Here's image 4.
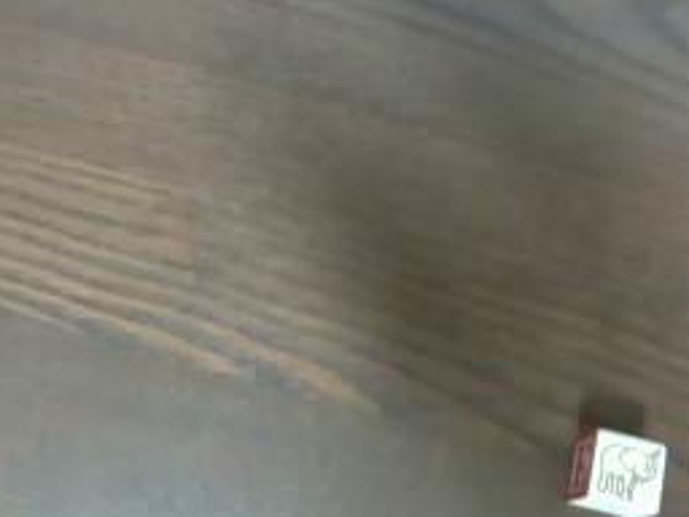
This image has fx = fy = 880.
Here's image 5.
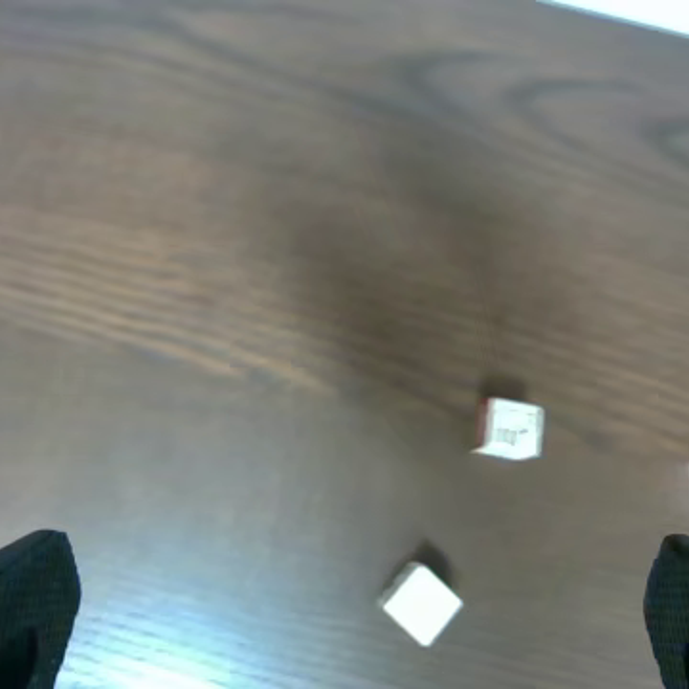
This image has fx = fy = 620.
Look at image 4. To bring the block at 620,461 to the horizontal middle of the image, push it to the left.
